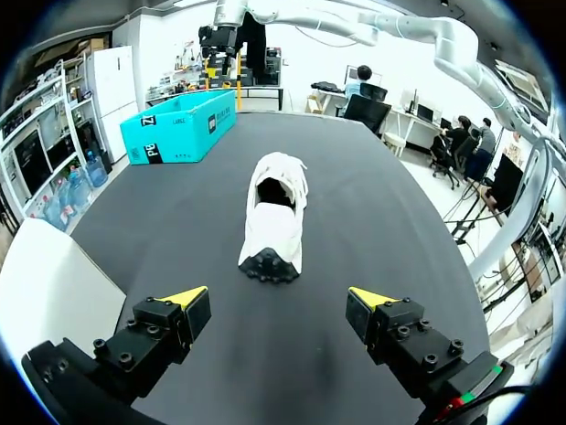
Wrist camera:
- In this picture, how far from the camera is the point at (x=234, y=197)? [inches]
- It's 15 inches away.
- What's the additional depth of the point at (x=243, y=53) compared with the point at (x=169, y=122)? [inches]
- Roughly 62 inches farther from the camera.
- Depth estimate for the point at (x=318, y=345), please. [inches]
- Around 8 inches.
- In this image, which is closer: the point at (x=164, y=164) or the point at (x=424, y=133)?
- The point at (x=164, y=164) is nearer.
